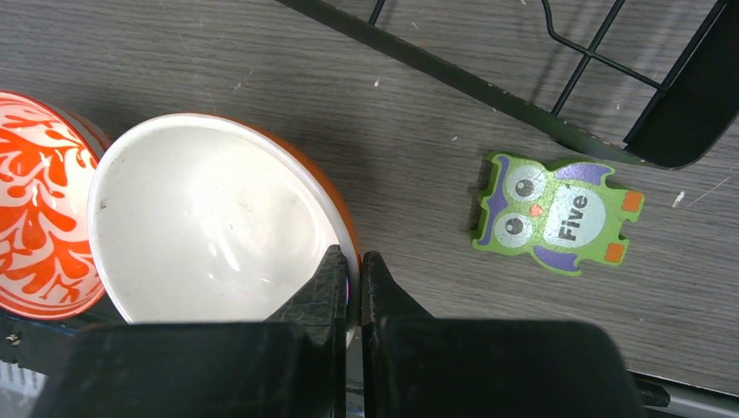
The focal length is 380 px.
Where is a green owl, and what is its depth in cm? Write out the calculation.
Position in the image: (555, 213)
Opposite edges: (480, 197), (620, 227)
Size in pixels = √((620 − 480)² + (227 − 197)²) = 143 px
True size ≈ 6.4 cm
Distance = focal length × true size / size in pixels = 380 × 6.4 / 143 = 17.0 cm
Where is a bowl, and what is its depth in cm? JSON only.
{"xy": [52, 143], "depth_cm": 21.3}
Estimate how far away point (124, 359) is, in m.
0.03
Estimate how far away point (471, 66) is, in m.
0.19
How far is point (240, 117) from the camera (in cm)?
21.3
